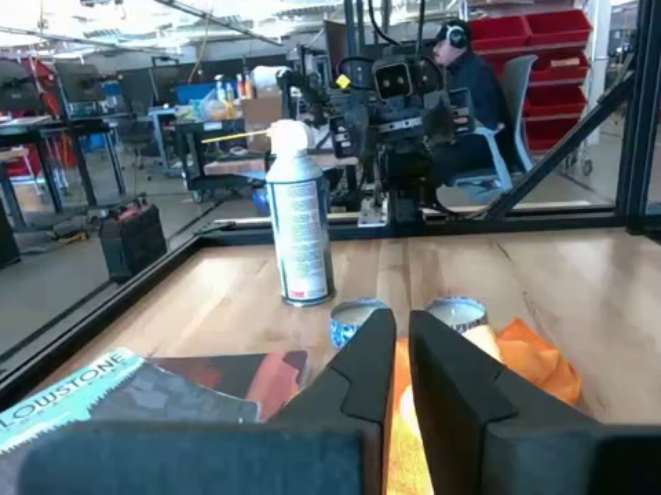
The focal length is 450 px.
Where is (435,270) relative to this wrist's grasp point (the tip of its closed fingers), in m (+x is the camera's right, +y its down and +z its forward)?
(0.128, 0.011, 0.496)

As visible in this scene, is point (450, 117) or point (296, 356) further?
point (450, 117)

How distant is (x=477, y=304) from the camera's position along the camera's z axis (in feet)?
1.40

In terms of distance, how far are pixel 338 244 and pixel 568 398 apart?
473 millimetres

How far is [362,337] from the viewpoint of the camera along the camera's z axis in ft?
0.28

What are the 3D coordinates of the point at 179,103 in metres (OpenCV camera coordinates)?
(-1.531, -1.469, 4.660)

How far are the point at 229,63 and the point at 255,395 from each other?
476.2 centimetres

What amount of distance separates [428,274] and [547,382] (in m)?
0.27

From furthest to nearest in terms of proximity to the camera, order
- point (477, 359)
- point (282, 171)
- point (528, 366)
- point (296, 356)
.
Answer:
point (282, 171) → point (296, 356) → point (528, 366) → point (477, 359)

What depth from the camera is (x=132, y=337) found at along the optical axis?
0.51 metres

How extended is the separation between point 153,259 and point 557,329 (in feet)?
9.45

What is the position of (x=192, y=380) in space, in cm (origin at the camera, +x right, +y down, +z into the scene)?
(-12.3, 11.9, 40.6)

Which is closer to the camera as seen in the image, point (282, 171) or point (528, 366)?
point (528, 366)

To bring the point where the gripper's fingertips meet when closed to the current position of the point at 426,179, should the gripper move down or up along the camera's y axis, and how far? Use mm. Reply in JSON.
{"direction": "up", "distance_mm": 131}

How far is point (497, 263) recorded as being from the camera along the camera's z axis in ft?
2.00

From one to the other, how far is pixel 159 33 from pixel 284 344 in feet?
16.07

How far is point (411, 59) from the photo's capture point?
0.55 metres

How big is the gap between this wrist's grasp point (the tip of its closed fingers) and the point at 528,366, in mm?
278

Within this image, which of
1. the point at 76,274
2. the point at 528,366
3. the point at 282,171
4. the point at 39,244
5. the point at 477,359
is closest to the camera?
the point at 477,359

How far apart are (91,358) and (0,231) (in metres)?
3.44

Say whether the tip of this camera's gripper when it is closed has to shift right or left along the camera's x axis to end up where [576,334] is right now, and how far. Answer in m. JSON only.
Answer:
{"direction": "right", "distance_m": 0.225}

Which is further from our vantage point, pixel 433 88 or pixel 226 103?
pixel 226 103

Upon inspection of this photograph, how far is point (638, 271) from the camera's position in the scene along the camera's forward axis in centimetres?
53.4

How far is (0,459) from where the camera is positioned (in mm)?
327

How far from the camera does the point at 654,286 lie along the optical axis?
0.49m

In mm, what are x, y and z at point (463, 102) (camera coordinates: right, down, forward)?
(166, -181, 545)

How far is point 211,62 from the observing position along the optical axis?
4.59 metres
